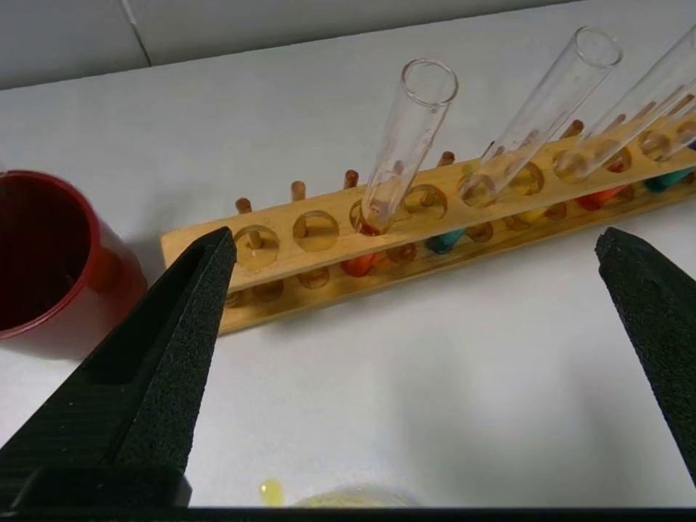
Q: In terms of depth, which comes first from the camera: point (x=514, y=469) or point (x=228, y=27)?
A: Point (x=514, y=469)
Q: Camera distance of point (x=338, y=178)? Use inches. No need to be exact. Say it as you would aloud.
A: Thirteen inches
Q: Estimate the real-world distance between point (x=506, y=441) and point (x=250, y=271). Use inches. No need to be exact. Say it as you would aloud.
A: Seven inches
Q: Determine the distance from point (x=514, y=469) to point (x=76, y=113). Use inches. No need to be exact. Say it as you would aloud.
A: Fifteen inches
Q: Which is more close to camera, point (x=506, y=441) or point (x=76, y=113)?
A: Point (x=506, y=441)
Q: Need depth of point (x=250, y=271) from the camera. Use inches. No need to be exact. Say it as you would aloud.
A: Nine inches
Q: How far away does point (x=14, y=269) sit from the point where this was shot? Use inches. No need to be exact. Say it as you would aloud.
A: Eleven inches
